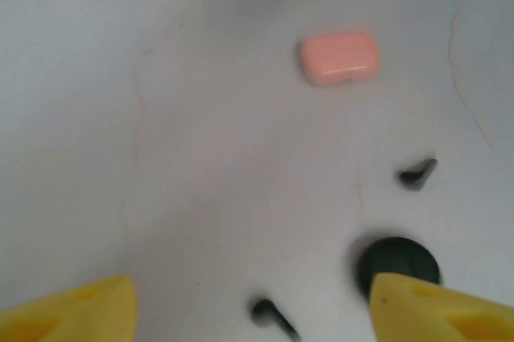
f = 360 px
Horizontal centring requires the small salmon-pink pebble-like case located at <340, 57> to move toward the left.
Sliding the small salmon-pink pebble-like case located at <340, 57> over to the black round disc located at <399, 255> would move it in the image in this vertical direction: down.
